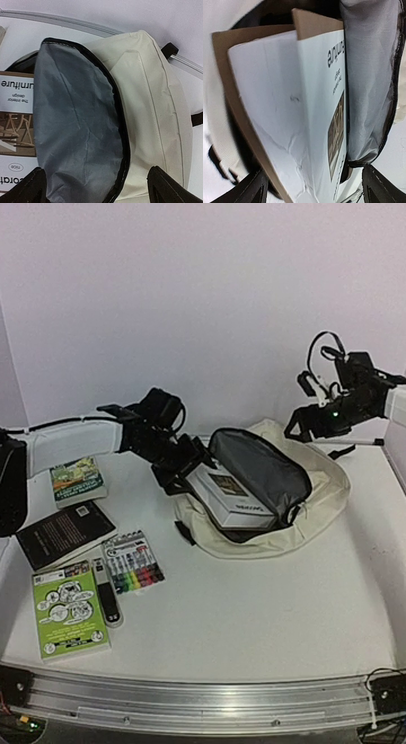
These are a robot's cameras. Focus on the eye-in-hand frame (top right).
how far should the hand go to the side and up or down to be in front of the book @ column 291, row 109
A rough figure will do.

Left by 0.01 meters, then up by 0.06 meters.

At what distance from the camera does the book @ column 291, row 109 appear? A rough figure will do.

0.06 meters.

